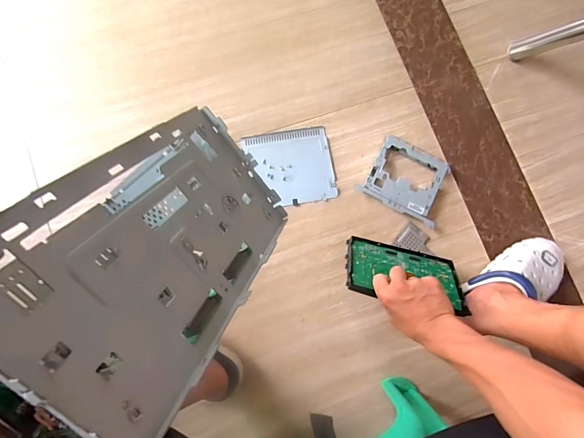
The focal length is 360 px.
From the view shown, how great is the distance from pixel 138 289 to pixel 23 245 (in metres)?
0.050

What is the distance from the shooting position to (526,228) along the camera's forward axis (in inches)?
28.99

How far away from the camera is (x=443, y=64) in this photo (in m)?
0.762

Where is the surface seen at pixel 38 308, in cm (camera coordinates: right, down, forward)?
(-9.8, 3.4, 13.7)

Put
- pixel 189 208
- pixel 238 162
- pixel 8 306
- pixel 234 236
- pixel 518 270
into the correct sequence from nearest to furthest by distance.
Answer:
pixel 8 306
pixel 189 208
pixel 234 236
pixel 238 162
pixel 518 270

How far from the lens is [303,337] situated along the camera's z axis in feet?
2.237

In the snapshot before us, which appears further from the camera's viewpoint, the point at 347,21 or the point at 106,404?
the point at 347,21

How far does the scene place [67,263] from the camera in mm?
152

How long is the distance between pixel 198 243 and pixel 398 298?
14.66 inches

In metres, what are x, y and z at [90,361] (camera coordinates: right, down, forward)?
(-0.082, 0.058, 0.145)

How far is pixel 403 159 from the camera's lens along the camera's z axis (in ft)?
2.409

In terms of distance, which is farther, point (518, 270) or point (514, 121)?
point (514, 121)

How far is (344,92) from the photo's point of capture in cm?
74.5

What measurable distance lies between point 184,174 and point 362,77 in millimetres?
623

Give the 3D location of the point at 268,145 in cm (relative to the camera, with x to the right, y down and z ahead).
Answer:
(-4.7, -14.9, 72.2)

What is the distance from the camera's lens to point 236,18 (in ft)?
2.488

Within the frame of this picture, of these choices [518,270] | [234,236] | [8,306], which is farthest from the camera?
[518,270]

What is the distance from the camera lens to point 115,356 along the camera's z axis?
0.152m

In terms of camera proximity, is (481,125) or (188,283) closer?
(188,283)

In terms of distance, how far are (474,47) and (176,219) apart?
82.5cm

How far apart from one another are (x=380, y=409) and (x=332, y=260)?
0.284 m

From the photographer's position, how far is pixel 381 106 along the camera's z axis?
0.749 metres

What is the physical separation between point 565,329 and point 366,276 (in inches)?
10.58
